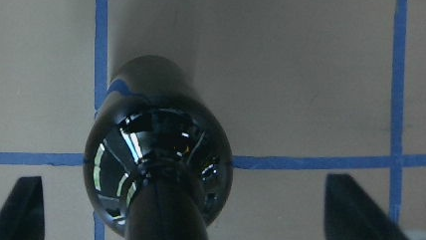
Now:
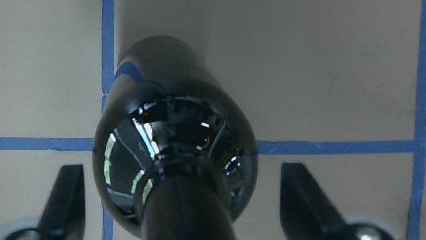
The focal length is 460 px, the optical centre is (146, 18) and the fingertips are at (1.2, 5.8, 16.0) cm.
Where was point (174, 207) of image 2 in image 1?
[154, 207]
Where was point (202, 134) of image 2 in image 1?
[182, 143]
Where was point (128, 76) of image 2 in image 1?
[118, 92]
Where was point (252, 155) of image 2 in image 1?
[227, 164]
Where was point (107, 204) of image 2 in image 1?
[99, 210]
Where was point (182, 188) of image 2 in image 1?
[162, 191]
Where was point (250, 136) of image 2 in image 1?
[226, 147]
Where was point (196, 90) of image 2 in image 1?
[178, 103]
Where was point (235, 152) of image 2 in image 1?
[212, 160]
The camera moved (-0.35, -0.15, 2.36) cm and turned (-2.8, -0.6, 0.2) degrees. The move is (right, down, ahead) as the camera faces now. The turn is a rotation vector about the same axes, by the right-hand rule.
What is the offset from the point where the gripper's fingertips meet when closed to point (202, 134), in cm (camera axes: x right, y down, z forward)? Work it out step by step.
Match in image 1: (182, 143)
Lens distortion: small
Without the rotation = (182, 143) rotated by (2.8, 0.6, -0.2) degrees = (187, 119)
Parallax in x = 187 - 202 = -15 px
Pixels from centre = 187 - 146 = 41 px
Depth = (focal length · move right - pixels from centre · move ahead) / parallax = (460 · (-0.35) - 41 · 2.36) / (-15) = (-161 - 96.76) / (-15) = -257.76 / (-15) = 17.2 cm
Right of the camera = (x - centre x) · depth / focal length = (202 - 146) · 17.2 / 460 = 2.1 cm
Down from the camera = (y - centre y) · depth / focal length = (134 - 18) · 17.2 / 460 = 4.3 cm
From the fingertips = (right, down, depth) - fingertips = (2.1, 4.3, 17.2) - (1.2, 5.8, 16.0) = (0.9, -1.5, 1.2) cm
If I closed now, would that point be between the fingertips? maybe
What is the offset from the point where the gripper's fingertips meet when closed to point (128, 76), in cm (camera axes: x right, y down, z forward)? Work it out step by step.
Match in image 1: (118, 92)
Lens distortion: small
Without the rotation = (118, 92) rotated by (2.8, 0.6, -0.2) degrees = (123, 69)
Parallax in y = 69 - 76 = -7 px, too small to triangulate
Estimated depth ≈ 23.1 cm
Right of the camera = (x - centre x) · depth / focal length = (128 - 146) · 23.1 / 460 = -0.9 cm
Down from the camera = (y - centre y) · depth / focal length = (76 - 18) · 23.1 / 460 = 2.9 cm
From the fingertips = (right, down, depth) - fingertips = (-0.9, 2.9, 23.1) - (1.2, 5.8, 16.0) = (-2.1, -2.9, 7.1) cm
If I closed now, would that point be between the fingertips? no
